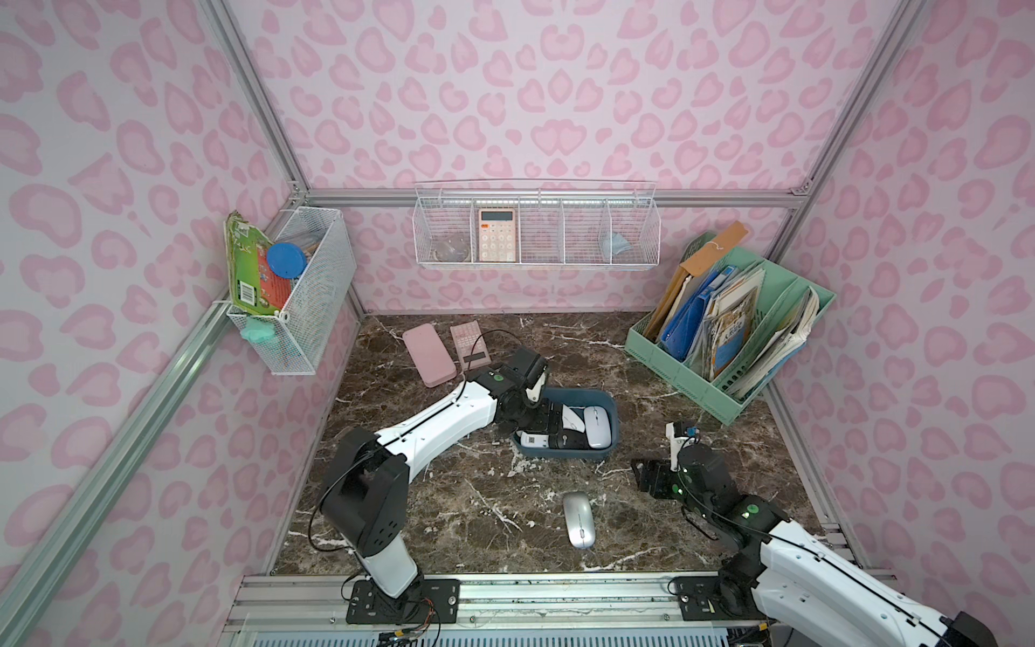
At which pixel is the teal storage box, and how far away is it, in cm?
(575, 397), 100.4 cm
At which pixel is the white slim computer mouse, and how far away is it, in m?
(598, 431), 0.952 m
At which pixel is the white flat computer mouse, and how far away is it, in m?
(570, 420), 0.957 m
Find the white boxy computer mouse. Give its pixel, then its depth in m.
(528, 440), 0.906 m
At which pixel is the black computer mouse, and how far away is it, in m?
(568, 440), 0.904 m
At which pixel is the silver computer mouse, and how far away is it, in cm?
(578, 511), 86.6 cm
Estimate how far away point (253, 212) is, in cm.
81.8
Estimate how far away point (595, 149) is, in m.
0.90
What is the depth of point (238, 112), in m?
0.77
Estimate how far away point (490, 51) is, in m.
0.77
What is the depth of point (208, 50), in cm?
70.3
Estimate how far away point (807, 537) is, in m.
0.55
